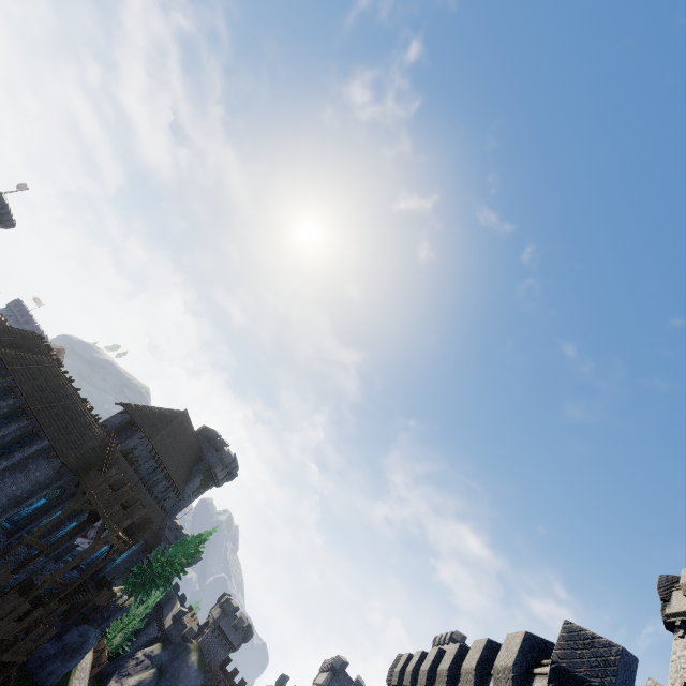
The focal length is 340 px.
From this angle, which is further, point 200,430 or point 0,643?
point 200,430

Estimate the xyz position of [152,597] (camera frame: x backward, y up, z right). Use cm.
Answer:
(-5309, -3941, -2945)

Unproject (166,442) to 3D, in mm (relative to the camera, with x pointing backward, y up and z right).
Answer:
(-41188, -11906, -21173)

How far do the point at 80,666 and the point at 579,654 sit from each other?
59.9 m

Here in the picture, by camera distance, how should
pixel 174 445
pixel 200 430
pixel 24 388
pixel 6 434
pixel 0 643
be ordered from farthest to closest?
pixel 200 430, pixel 174 445, pixel 24 388, pixel 6 434, pixel 0 643

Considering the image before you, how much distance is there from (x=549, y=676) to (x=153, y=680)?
61.7m

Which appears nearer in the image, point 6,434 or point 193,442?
point 6,434

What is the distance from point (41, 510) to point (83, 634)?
752 inches

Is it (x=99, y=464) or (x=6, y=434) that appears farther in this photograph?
(x=99, y=464)

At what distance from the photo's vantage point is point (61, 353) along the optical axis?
69.6 metres

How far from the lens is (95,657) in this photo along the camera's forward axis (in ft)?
150

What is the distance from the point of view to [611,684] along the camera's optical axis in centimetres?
816

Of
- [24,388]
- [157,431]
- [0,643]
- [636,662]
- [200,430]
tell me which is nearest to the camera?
[636,662]

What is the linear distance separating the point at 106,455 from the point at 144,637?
48892 mm

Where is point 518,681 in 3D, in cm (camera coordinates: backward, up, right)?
(-1049, -1034, 536)

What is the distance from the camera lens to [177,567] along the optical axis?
43.8 metres

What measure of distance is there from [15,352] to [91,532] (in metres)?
19.6

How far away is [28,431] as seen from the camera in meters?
28.2

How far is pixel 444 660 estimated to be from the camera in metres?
15.9

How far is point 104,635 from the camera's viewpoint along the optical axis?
48.9 meters

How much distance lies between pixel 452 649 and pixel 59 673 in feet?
148

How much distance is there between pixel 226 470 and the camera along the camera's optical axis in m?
54.6

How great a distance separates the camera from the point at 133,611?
2035 inches
